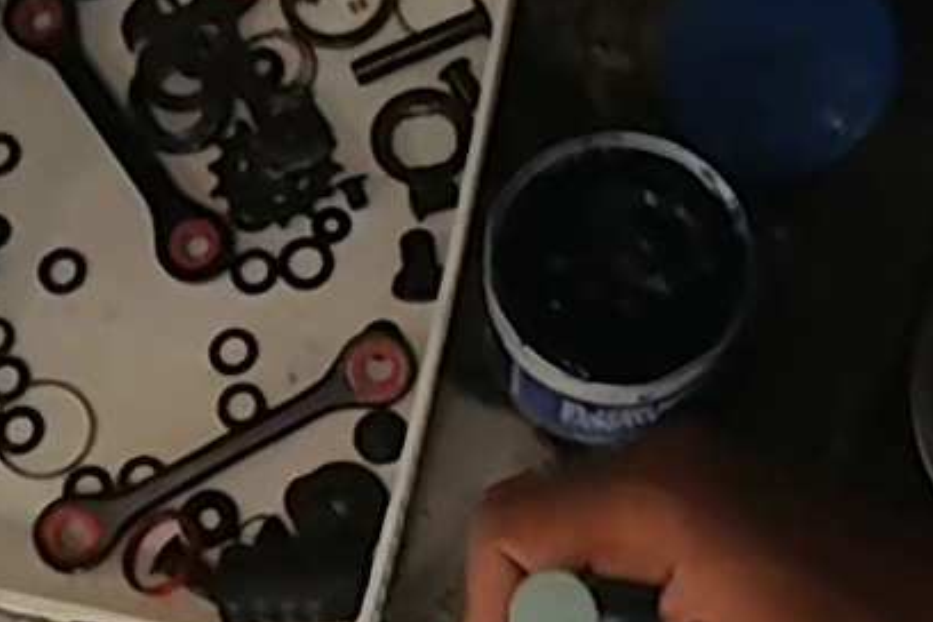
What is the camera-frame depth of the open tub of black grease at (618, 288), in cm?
55.2
